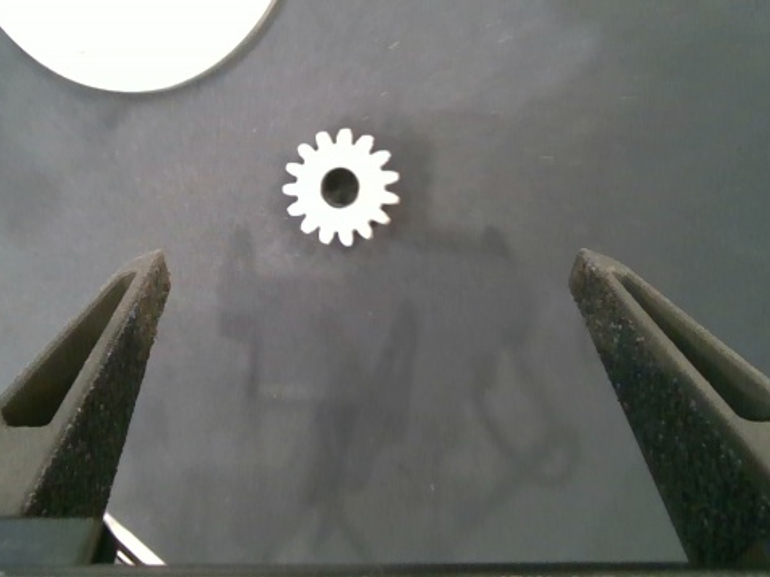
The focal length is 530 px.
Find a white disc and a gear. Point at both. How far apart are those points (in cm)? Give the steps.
White disc: pixel (126, 45), depth ~ 20.2 cm
Gear: pixel (340, 194), depth ~ 20.8 cm
Offset in the image plane ~ 10.1 cm
Depth offset = 20.8 - 20.2 = 0.6 cm
Straight-line distance = sqrt(offset in the image plane**2 + depth offset**2) = sqrt(10.1**2 + 0.6**2) = 10.1 cm
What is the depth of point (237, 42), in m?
0.200
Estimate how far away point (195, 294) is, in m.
0.236
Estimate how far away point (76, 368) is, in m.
0.092
